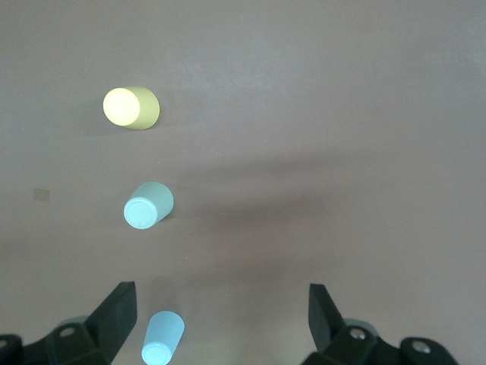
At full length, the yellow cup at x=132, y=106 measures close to 9.7 cm.
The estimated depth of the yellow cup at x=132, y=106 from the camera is 44.9 cm.
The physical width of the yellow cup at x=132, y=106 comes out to 6.3 cm.
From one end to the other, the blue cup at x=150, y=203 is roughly 9.7 cm.
